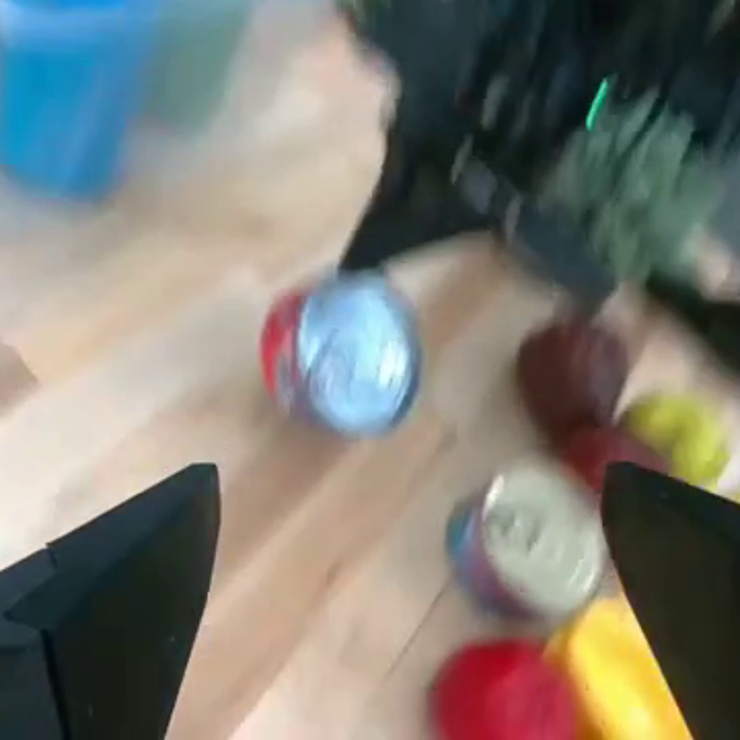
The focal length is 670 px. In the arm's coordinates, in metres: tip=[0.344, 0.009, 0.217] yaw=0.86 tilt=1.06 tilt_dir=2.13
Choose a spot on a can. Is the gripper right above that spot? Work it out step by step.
Can: at (346, 356)
Spot straight below the gripper: (133, 715)
Error right in the picture ≈ 0.060 m
Error up in the picture ≈ 0.157 m
Picture right, in the arm's axes = (cos(yaw), sin(yaw)) = (cos(0.86), sin(0.86)) = (0.652, 0.758)
Picture up, in the arm's axes = (-sin(yaw), cos(yaw)) = (-0.758, 0.652)
Move = error right · picture right + error up · picture up = 0.060 · (0.652, 0.758) + 0.157 · (-0.758, 0.652) = (-0.080, 0.148) m
Goal = tip + move = (0.344, 0.009) + (-0.080, 0.148) = (0.264, 0.157) m
Length of the move = √((-0.080)² + 0.148²) = 0.168 m
Lined up (within 0.02 m)? 0.168 ≥ 0.02, so no
